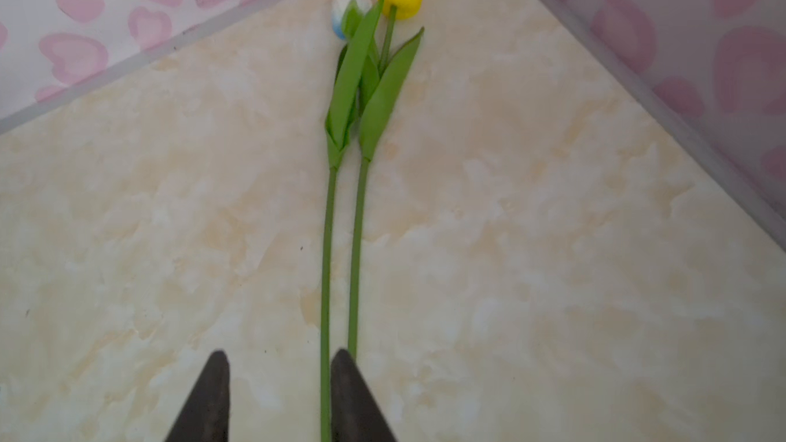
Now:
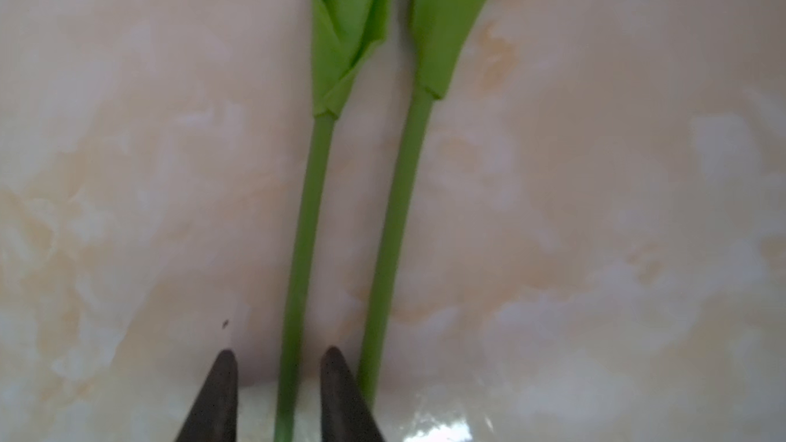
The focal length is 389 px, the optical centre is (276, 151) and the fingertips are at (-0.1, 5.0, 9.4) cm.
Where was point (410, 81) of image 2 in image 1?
[362, 158]
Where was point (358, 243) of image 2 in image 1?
[350, 213]
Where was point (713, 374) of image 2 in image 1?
[494, 251]
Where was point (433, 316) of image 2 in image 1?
[380, 238]
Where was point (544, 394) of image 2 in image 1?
[428, 265]
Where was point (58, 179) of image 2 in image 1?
[242, 200]
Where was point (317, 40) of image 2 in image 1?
[328, 146]
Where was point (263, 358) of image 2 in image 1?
[316, 260]
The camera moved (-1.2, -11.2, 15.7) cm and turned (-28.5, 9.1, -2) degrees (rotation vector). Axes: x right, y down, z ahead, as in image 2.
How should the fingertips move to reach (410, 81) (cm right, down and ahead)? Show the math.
In image 1: (362, 158)
Lens distortion: small
With the camera's turn undone = (362, 158) rotated by (28.5, -9.1, 2) degrees = (307, -47)
Shift in y = -47 − 81 = -128 px
Pixels from centre = -47 − 151 = -198 px
Depth = (focal length × move down − pixels from centre × move ahead) ÷ shift = (389 × (-11.2) − (-198) × 15.7) ÷ (-128) = (-4356.8 − (-3108.6)) ÷ (-128) = -1248.2 ÷ (-128) = 9.8 cm
Right of the camera = (x − centre x) × depth ÷ focal length = (410 − 276) × 9.8 ÷ 389 = 3.4 cm
Down from the camera = (y − centre y) × depth ÷ focal length = (81 − 151) × 9.8 ÷ 389 = -1.8 cm
Offset = (right, down, depth) − fingertips = (3.4, -1.8, 9.8) − (-0.1, 5.0, 9.4) = (3.5, -6.8, 0.4) cm
Between the fingers? no
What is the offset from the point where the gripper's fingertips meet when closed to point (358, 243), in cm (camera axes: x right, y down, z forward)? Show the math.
In image 1: (350, 213)
Lens distortion: small
With the camera's turn undone = (350, 213) rotated by (28.5, -9.1, 2) degrees = (289, 16)
Shift in y = 16 − 243 = -227 px
Pixels from centre = 16 − 151 = -135 px
Depth = (focal length × move down − pixels from centre × move ahead) ÷ shift = (389 × (-11.2) − (-135) × 15.7) ÷ (-227) = (-4356.8 − (-2119.5)) ÷ (-227) = -2237.3 ÷ (-227) = 9.9 cm
Right of the camera = (x − centre x) × depth ÷ focal length = (358 − 276) × 9.9 ÷ 389 = 2.1 cm
Down from the camera = (y − centre y) × depth ÷ focal length = (243 − 151) × 9.9 ÷ 389 = 2.3 cm
Offset = (right, down, depth) − fingertips = (2.1, 2.3, 9.9) − (-0.1, 5.0, 9.4) = (2.2, -2.7, 0.5) cm
Between the fingers? no
